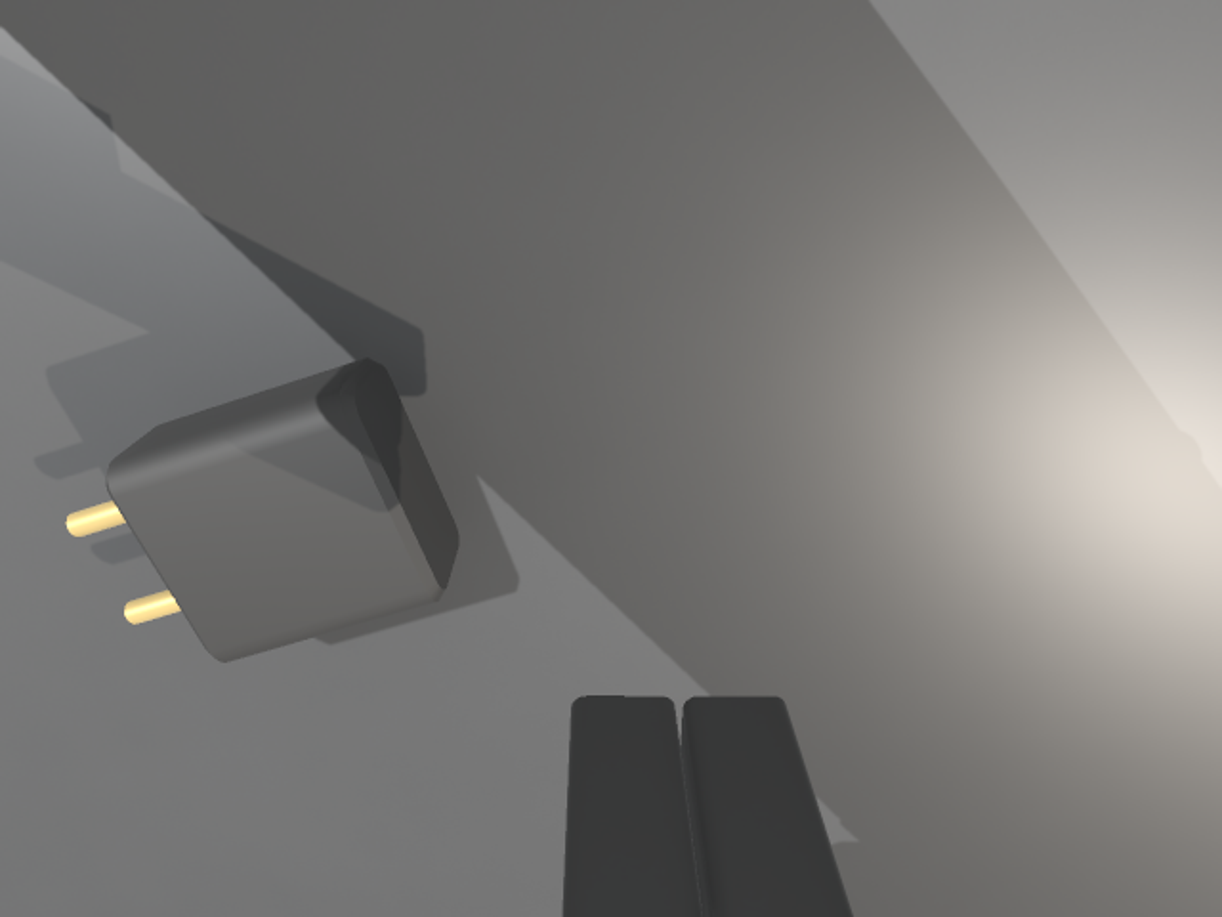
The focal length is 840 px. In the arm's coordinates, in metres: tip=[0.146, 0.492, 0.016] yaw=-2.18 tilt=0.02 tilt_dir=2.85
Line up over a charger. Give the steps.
Charger: at (283, 512)
Spot straight below the gripper: (646, 506)
Error right in the picture ≈ -0.059 m
Error up in the picture ≈ 0.011 m
Picture right, in the arm's axes = (cos(yaw), sin(yaw)) = (cos(-2.18), sin(-2.18)) = (-0.572, -0.820)
Picture up, in the arm's axes = (-sin(yaw), cos(yaw)) = (0.820, -0.572)
Move = error right × picture right + error up × picture up = -0.059 × (-0.572, -0.820) + 0.011 × (0.820, -0.572) = (0.043, 0.042) m
Target = tip + move = (0.146, 0.492) + (0.043, 0.042) = (0.189, 0.534) m
Distance to move = √(0.043² + 0.042²) = 0.060 m
Lined up before the move (within 0.02 m)? 0.060 ≥ 0.02, so no
